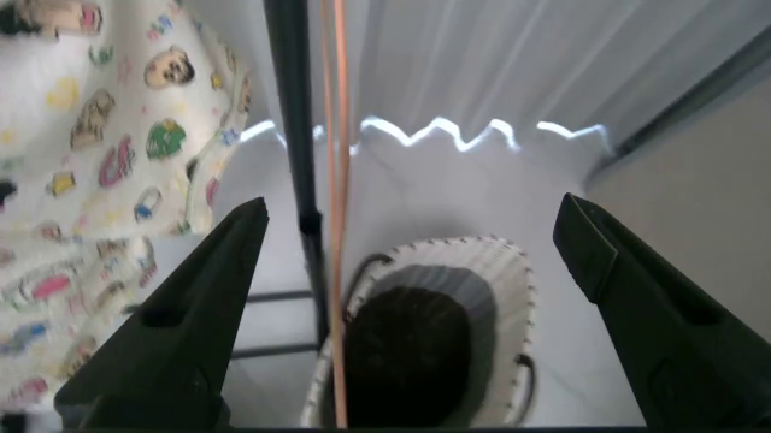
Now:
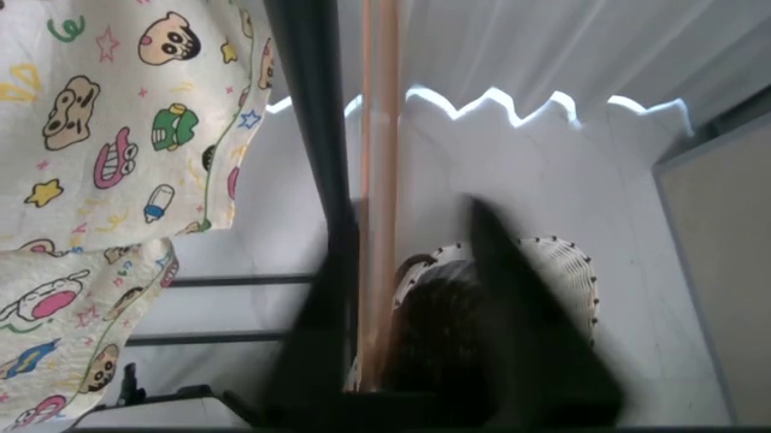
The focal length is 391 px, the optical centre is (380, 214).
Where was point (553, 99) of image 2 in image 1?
[492, 126]
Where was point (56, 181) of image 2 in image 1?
[71, 175]
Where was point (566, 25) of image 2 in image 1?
[495, 62]
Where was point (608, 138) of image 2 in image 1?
[543, 159]
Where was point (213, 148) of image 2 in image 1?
[197, 161]
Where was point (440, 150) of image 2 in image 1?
[395, 174]
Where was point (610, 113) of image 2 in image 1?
[542, 138]
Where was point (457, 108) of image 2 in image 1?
[408, 136]
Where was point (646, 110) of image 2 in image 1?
[572, 134]
